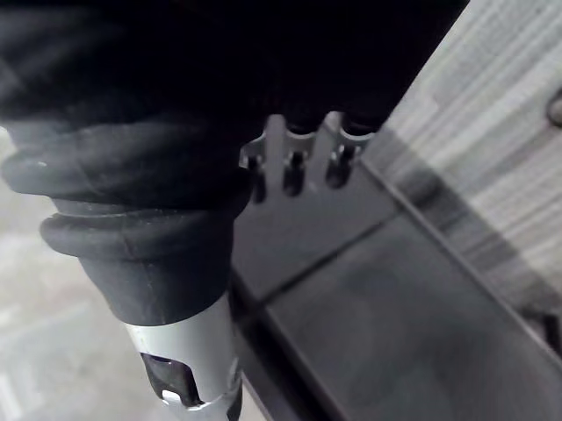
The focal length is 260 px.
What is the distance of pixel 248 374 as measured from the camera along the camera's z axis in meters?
0.21

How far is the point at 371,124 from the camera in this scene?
9.6 centimetres

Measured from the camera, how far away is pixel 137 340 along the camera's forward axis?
78 mm

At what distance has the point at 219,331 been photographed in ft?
0.28

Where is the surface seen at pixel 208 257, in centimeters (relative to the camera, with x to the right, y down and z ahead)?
(-1.6, 0.9, 6.6)

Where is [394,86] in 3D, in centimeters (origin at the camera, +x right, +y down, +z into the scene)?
(3.5, -4.0, 7.8)

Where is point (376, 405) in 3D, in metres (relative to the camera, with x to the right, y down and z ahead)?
(0.088, 0.160, 0.230)

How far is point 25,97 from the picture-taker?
1.54 inches

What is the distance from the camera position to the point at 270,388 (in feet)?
0.69

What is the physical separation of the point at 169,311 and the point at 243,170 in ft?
0.14

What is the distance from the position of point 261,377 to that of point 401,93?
0.706 feet

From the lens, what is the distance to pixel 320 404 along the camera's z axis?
8.37 inches

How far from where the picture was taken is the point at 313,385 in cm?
21.8

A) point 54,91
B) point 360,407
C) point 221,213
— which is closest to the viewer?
point 54,91

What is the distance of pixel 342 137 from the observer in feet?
0.40

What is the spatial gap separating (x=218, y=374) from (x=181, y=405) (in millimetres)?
15

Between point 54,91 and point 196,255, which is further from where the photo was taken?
point 196,255

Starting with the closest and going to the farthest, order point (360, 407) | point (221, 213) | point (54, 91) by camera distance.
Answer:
point (54, 91)
point (221, 213)
point (360, 407)

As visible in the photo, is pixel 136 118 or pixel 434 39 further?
pixel 434 39

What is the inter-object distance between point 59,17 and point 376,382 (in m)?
0.29

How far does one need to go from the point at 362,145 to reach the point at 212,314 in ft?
0.35

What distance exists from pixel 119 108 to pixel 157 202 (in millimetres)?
19

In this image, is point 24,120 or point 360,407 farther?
point 360,407
